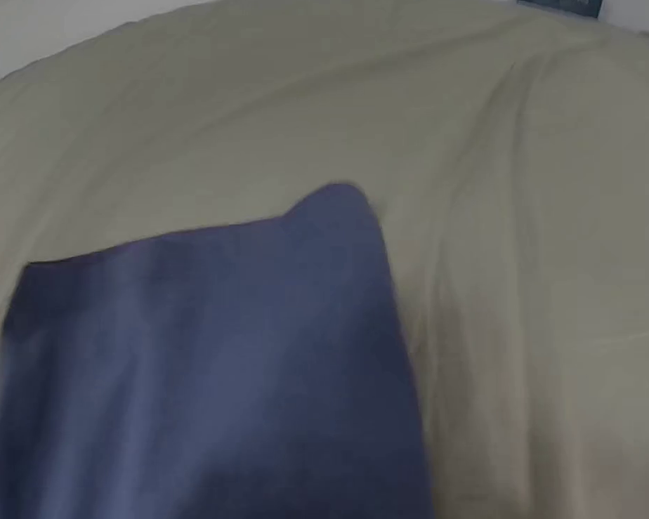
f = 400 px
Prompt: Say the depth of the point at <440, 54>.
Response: roughly 28.6 cm

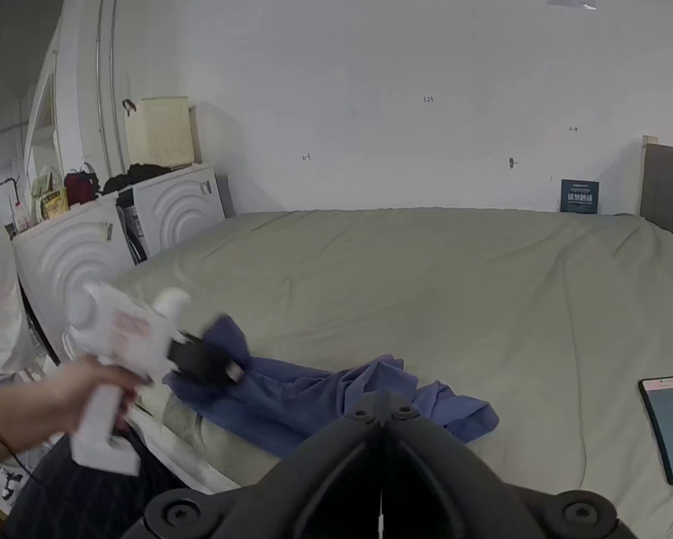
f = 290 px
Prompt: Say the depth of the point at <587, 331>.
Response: roughly 33.2 cm

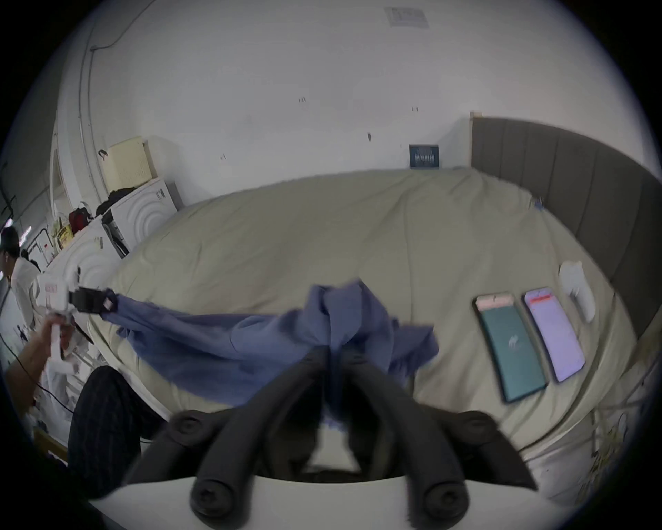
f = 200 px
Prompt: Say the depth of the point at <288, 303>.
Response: roughly 30.6 cm

